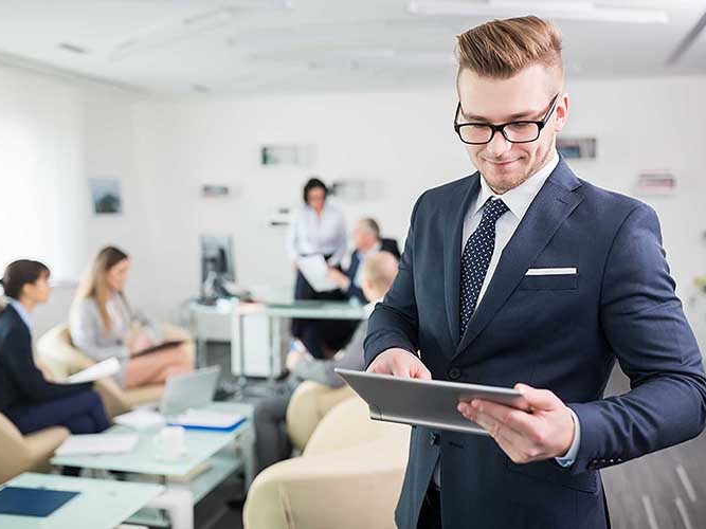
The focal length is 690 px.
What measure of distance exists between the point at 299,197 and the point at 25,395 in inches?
167

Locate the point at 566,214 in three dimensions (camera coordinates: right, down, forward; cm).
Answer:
(34, -8, 111)

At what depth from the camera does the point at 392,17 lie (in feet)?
14.5

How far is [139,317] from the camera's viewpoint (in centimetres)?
551

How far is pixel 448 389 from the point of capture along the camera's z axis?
0.93 meters

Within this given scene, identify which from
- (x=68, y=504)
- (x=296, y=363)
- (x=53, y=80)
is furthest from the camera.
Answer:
(x=53, y=80)

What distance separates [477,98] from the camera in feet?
3.54

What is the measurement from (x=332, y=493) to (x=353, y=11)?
306 cm

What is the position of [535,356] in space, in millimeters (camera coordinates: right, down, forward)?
(289, 145, 1099)

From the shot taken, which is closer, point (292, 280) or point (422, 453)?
point (422, 453)

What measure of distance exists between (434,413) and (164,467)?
2.25 meters

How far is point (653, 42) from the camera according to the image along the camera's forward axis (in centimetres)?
499

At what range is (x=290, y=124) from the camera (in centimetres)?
744

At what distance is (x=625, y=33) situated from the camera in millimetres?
4713

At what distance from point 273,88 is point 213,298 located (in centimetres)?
238

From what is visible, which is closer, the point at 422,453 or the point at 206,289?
the point at 422,453

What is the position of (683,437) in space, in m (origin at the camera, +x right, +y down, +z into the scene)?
(0.46, 0.24, 0.97)

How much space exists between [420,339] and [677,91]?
610cm

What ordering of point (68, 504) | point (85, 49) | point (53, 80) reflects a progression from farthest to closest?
point (53, 80) → point (85, 49) → point (68, 504)

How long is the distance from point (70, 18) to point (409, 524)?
4106 mm

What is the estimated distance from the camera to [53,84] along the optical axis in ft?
20.4

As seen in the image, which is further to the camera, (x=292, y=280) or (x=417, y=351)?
(x=292, y=280)

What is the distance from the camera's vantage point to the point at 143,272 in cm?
764
